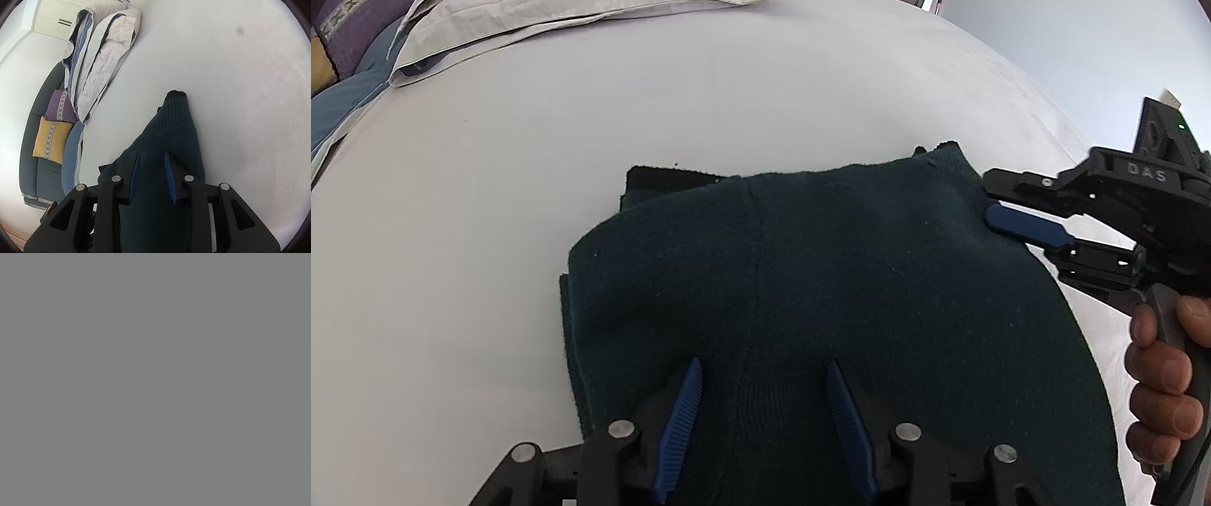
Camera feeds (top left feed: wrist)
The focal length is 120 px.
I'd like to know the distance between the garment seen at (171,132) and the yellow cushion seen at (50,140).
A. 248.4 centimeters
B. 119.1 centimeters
B
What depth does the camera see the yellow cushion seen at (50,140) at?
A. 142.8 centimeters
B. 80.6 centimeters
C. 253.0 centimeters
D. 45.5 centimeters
B
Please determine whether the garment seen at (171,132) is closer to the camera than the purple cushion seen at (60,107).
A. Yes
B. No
A
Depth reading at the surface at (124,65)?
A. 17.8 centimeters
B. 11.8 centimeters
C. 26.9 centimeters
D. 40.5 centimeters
D
